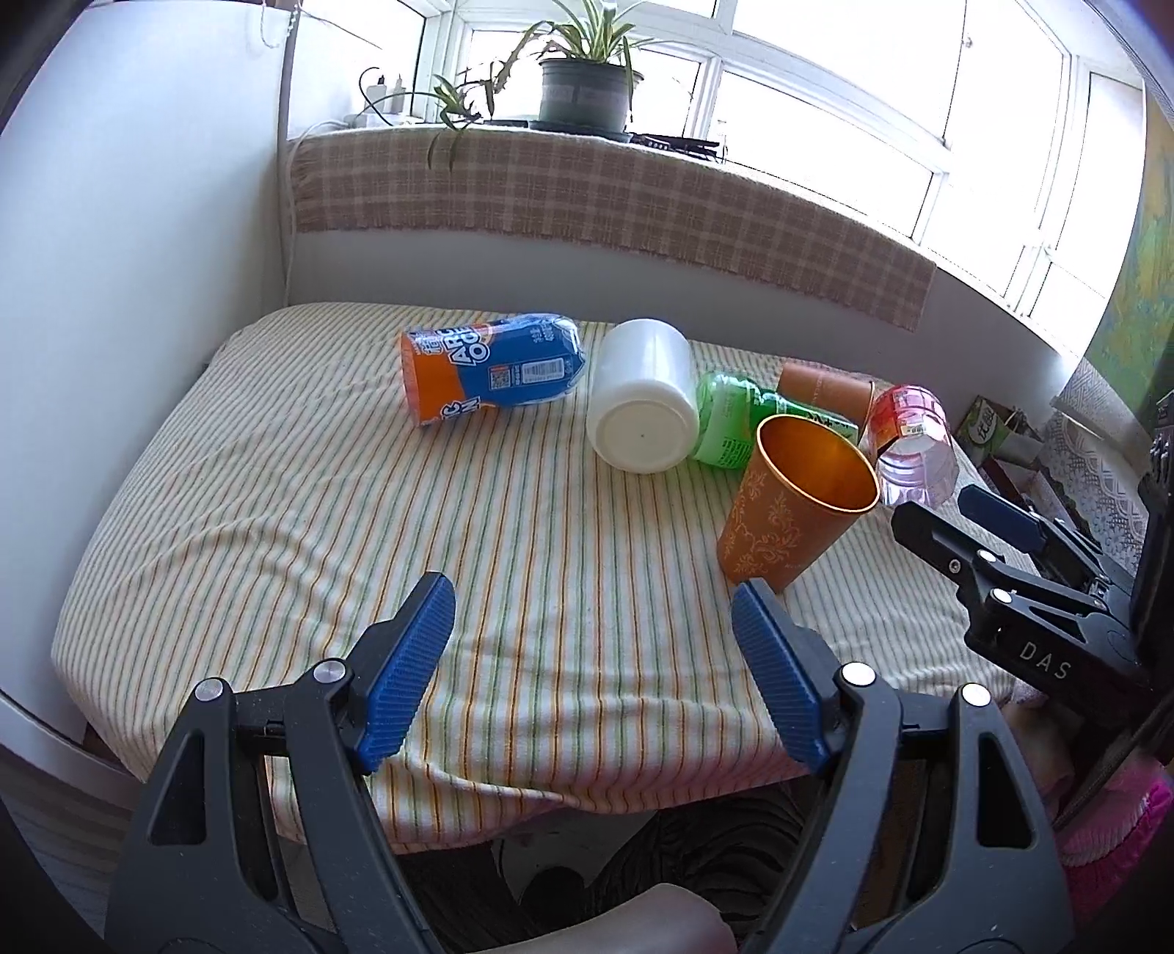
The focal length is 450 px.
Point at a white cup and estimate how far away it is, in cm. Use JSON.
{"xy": [642, 405], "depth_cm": 25.2}
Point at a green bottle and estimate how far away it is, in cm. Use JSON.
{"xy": [731, 405], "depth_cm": 27.1}
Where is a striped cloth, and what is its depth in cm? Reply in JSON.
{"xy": [287, 505], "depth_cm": 21.7}
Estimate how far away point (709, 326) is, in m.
0.56
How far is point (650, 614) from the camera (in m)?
0.22
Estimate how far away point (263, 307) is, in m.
0.45
